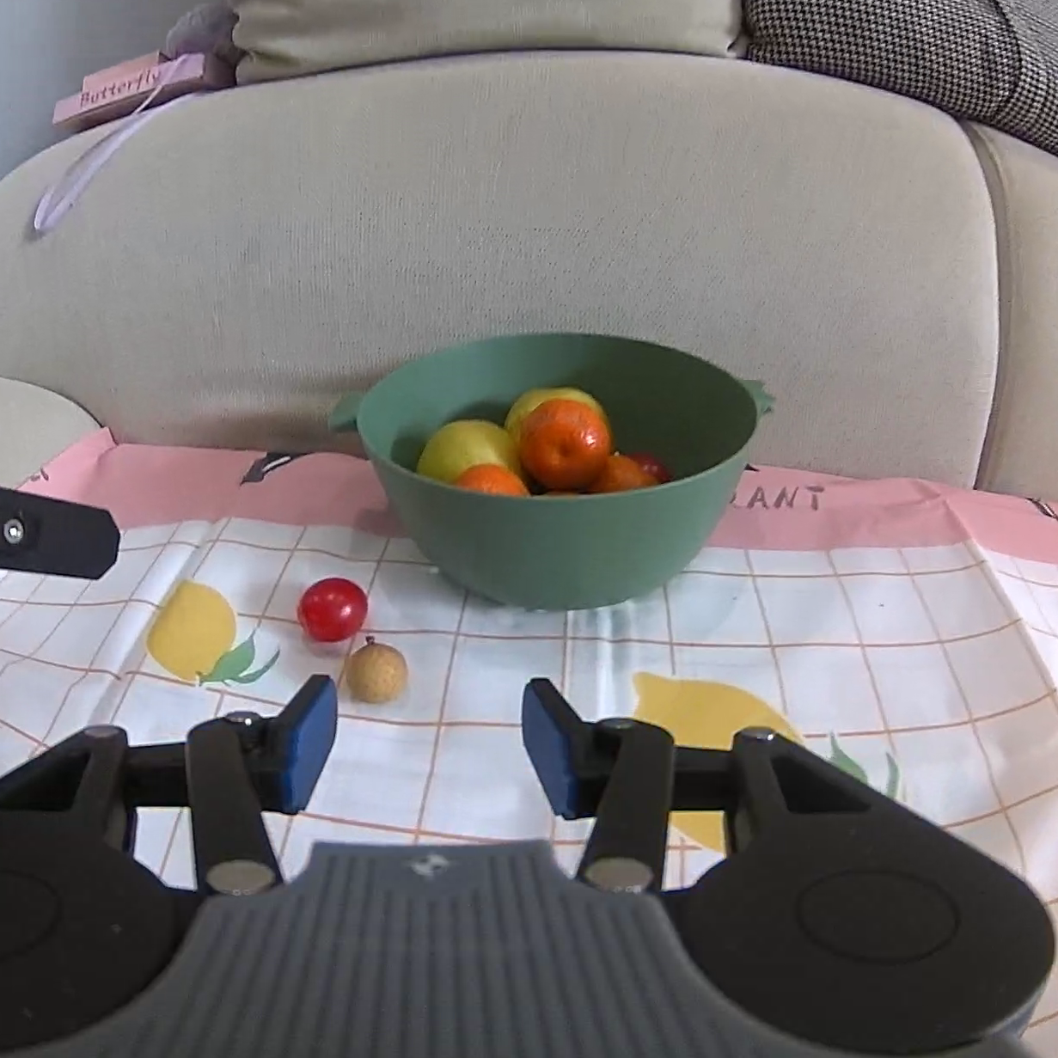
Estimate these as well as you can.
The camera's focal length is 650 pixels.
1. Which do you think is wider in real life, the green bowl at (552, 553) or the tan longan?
green bowl
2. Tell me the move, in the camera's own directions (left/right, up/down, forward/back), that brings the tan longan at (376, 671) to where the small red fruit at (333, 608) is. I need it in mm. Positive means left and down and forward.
22, -23, 29
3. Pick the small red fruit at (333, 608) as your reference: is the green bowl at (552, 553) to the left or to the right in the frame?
right
